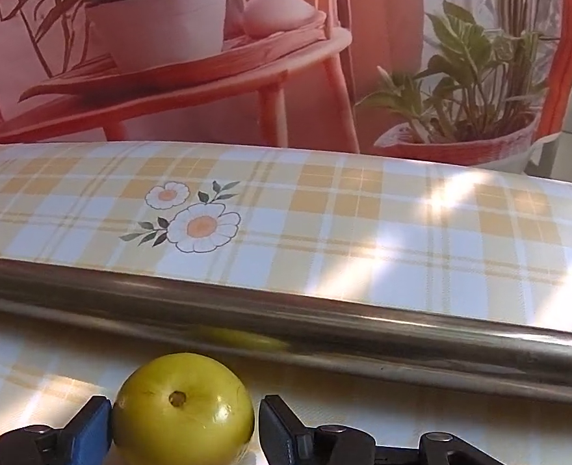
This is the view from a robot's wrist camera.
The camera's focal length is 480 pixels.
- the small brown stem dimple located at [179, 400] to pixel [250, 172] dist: 7.0 inches
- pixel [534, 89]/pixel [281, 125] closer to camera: pixel [281, 125]
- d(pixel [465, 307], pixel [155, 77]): 15.6 inches
